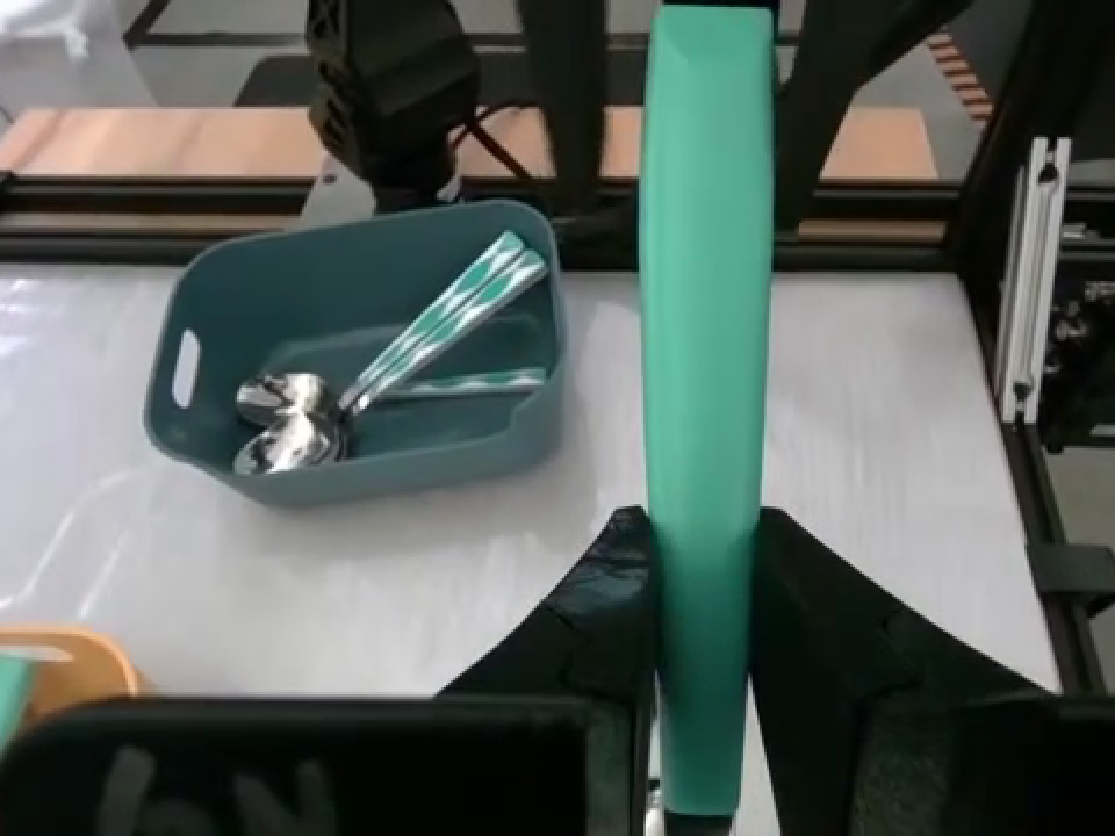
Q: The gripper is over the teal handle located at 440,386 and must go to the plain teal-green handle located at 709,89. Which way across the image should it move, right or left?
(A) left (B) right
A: (B) right
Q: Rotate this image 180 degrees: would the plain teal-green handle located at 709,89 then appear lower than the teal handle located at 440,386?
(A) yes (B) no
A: (A) yes
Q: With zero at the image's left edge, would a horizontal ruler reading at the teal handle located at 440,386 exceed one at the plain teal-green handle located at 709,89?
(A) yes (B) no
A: (B) no
